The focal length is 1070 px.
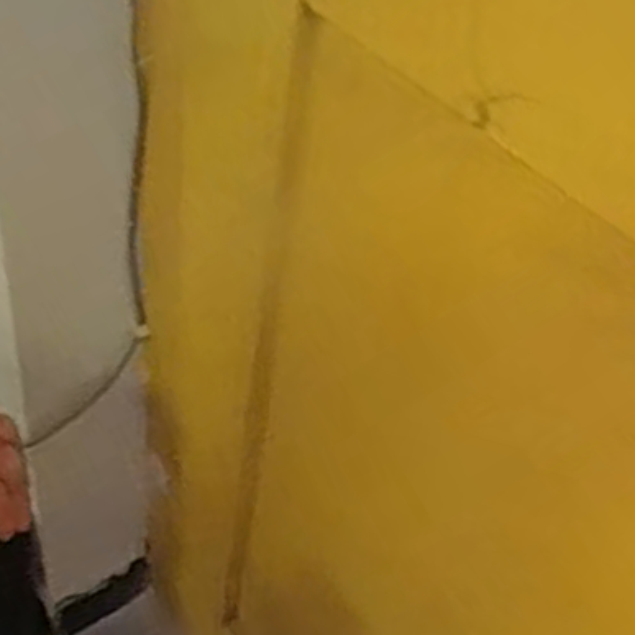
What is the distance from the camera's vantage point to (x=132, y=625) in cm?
101.3

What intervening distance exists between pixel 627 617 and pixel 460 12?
351 mm

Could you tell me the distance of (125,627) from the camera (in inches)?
39.85

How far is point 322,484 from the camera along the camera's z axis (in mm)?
720

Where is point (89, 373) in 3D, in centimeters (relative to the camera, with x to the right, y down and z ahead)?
(-16.4, 4.0, 75.3)

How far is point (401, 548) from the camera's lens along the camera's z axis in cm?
70.0

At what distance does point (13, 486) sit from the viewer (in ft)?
1.762

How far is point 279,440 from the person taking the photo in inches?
28.47

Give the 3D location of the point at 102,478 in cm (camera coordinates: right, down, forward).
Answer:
(-17.1, 12.8, 83.1)

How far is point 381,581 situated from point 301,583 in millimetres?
71

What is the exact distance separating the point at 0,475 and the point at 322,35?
26.5cm

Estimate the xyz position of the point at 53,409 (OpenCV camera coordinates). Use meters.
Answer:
(-0.191, 0.067, 0.752)

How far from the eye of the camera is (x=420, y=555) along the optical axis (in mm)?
693

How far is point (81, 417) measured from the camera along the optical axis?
75.4cm

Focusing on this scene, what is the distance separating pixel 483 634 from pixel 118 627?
0.451 metres

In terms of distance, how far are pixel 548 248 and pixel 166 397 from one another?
390mm

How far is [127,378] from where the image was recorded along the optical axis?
75.2 centimetres
